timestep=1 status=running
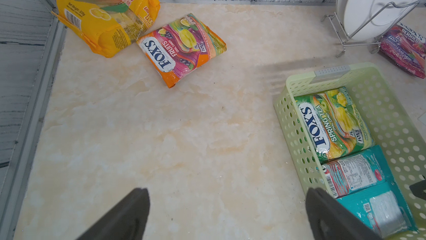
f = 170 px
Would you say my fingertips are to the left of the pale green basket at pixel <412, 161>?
yes
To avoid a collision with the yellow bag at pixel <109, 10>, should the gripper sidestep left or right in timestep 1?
right
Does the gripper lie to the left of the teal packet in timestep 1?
yes
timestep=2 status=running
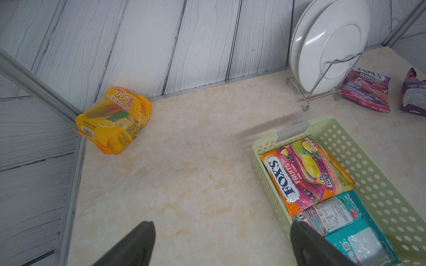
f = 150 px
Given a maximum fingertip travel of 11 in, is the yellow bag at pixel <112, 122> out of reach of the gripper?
yes
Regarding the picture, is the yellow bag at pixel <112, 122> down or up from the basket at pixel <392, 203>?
up
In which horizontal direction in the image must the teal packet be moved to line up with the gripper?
left
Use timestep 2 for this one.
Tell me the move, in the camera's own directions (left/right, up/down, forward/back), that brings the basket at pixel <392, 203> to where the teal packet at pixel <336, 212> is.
left 3.1 in / down 1.1 in / forward 1.1 in
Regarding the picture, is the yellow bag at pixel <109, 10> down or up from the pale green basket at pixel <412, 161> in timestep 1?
up
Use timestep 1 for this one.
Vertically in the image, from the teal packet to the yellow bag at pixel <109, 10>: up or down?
up
